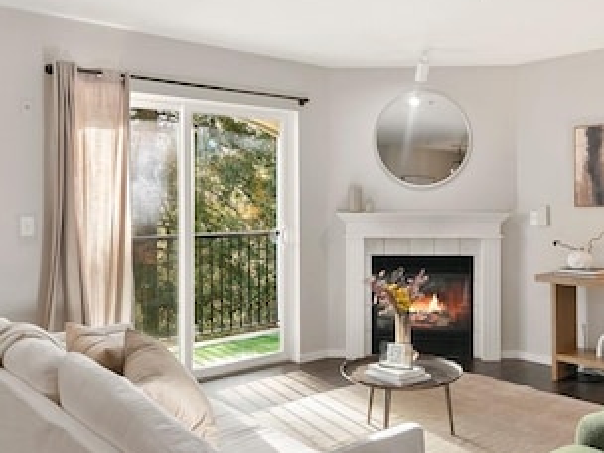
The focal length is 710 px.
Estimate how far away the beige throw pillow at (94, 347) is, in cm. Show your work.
Edge pixels: (64, 345), (125, 345)
True size: about 25.2 cm
Size in the image = 125 - 64 = 61 px
Depth = focal length * true size / size in the image = 710 * 25.2 / 61 = 293.3 cm
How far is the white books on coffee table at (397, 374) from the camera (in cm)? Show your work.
Edge pixels: (362, 372), (431, 377)
True size: about 37.4 cm
Size in the image = sqrt((431 - 362)^2 + (377 - 372)^2) = 69 px
Depth = focal length * true size / size in the image = 710 * 37.4 / 69 = 384.8 cm
